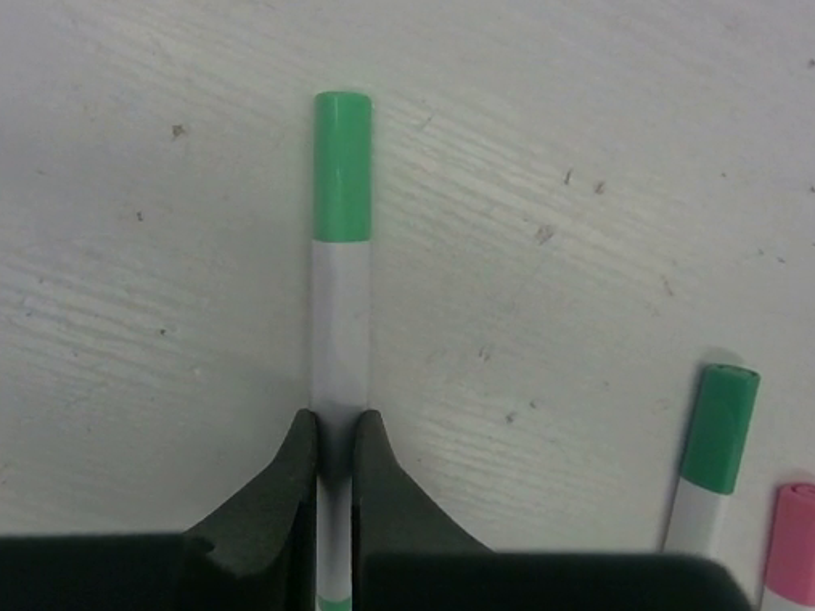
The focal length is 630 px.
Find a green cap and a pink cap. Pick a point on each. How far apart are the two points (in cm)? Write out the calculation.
Green cap: pixel (727, 388), depth ~ 15.0 cm
Pink cap: pixel (802, 523), depth ~ 16.1 cm
Offset across the image ~ 4.5 cm
Depth offset = 16.1 - 15.0 = 1.1 cm
Straight-line distance = sqrt(offset across the image**2 + depth offset**2) = sqrt(4.5**2 + 1.1**2) = 4.6 cm
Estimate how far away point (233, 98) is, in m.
0.132
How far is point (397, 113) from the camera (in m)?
0.136
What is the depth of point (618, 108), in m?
0.139
